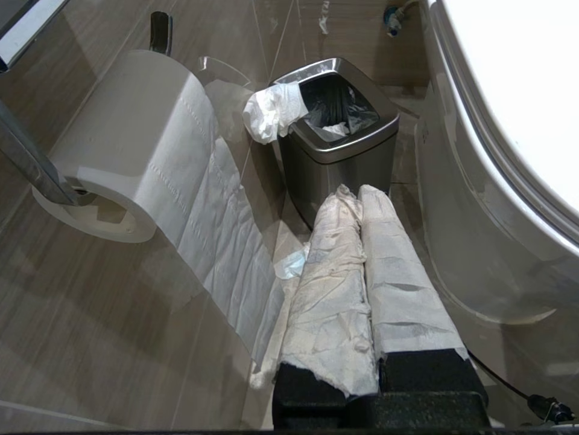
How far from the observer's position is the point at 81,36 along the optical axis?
11.10 inches

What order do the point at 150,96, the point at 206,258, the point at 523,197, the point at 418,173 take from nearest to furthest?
the point at 150,96
the point at 206,258
the point at 523,197
the point at 418,173

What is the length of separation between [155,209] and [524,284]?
1.583ft

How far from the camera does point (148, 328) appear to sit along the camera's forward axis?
1.304 feet

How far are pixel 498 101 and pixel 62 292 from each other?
44.6cm

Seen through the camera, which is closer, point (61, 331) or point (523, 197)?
point (61, 331)

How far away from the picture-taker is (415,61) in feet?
3.366

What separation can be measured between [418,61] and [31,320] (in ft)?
3.392

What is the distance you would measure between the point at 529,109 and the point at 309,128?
0.330 meters

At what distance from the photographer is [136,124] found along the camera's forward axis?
0.223m

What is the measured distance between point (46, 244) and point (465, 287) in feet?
2.142

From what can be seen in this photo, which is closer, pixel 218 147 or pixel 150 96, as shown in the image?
pixel 150 96

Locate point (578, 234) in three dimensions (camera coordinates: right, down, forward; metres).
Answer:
(0.259, 0.015, 0.332)

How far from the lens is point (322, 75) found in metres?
0.719

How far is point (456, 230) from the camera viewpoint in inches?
25.43

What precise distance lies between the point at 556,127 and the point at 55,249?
45.9cm

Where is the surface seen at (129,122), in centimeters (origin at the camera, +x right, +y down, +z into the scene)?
(-8.7, -5.2, 22.2)

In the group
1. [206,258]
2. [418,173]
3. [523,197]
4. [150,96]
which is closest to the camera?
[150,96]

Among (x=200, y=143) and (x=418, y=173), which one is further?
(x=418, y=173)

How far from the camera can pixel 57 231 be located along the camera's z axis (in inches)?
10.97

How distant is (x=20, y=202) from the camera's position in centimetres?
24.7

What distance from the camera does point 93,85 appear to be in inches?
11.64

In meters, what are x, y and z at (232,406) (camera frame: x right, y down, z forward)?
(-0.096, 0.321, 0.667)
